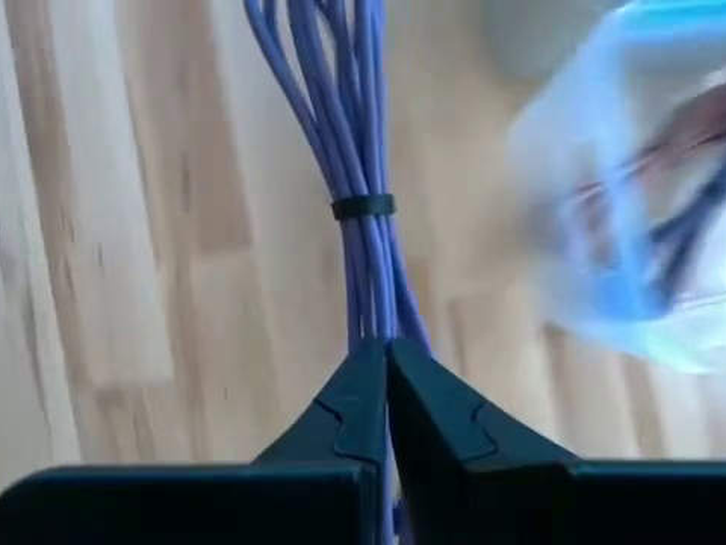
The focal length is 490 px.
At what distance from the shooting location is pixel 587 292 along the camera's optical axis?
0.865 ft

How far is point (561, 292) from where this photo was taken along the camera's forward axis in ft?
0.854

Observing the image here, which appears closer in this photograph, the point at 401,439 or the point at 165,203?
the point at 401,439

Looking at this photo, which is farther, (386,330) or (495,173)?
(495,173)

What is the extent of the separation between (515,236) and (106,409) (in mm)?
212

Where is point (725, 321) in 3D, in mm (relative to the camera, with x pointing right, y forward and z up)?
(205, 283, -28)

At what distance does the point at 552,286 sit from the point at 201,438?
0.189m

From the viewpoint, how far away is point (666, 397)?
0.894 feet

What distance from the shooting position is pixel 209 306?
22.1 centimetres

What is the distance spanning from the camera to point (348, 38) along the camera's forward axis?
0.386 feet

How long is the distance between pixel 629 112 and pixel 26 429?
13.34 inches

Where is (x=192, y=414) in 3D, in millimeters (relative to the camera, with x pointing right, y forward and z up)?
(-77, 216, -64)

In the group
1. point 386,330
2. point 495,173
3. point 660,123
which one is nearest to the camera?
point 386,330

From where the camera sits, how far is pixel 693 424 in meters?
0.275

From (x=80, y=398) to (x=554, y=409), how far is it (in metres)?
0.228

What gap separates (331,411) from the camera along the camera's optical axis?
7.1 centimetres

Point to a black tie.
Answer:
(362, 206)

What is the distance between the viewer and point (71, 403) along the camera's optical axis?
205 mm
